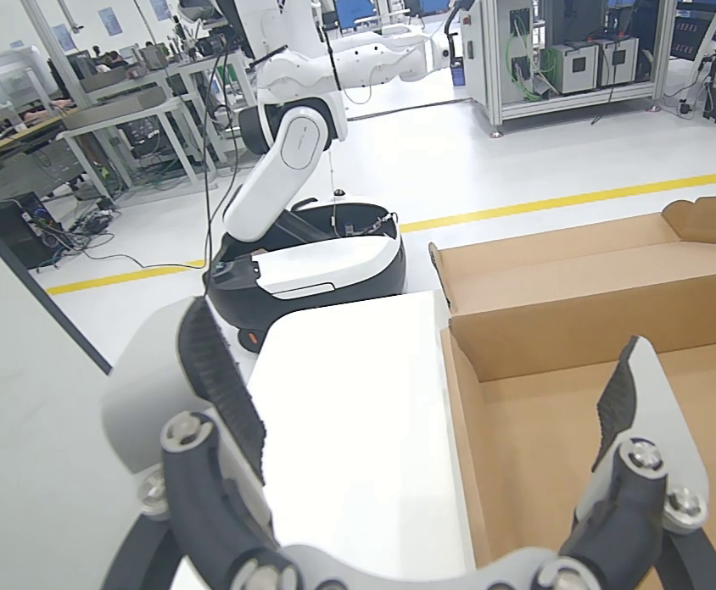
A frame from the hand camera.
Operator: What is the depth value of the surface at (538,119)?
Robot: around 2.83 metres
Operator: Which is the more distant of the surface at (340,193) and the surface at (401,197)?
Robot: the surface at (401,197)
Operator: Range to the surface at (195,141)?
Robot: around 3.45 metres
